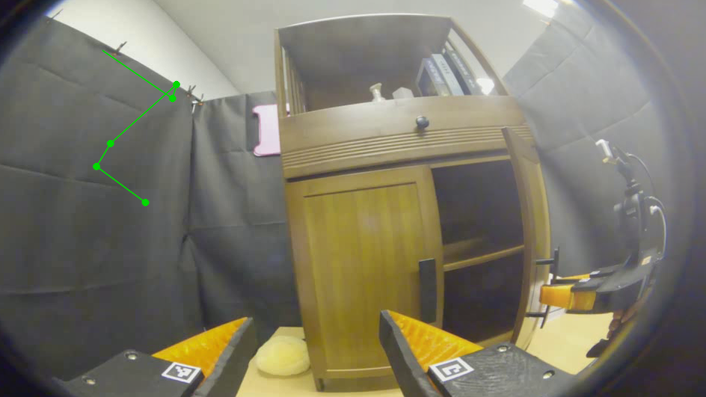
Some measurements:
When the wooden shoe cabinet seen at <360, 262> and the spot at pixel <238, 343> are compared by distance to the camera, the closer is the spot at pixel <238, 343>.
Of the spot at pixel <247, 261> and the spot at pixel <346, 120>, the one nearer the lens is the spot at pixel <346, 120>.
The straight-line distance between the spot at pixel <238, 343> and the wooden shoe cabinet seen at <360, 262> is 31.0 cm.
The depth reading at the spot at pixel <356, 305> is 38.7 cm.
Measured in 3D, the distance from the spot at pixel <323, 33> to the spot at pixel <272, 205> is 73.9 cm.
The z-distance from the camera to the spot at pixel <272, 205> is 90.0 cm.
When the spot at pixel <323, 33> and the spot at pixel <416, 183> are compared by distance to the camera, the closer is the spot at pixel <416, 183>.
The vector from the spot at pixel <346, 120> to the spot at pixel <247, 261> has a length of 77.2 cm.
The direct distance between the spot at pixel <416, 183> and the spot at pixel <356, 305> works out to 26.5 cm.
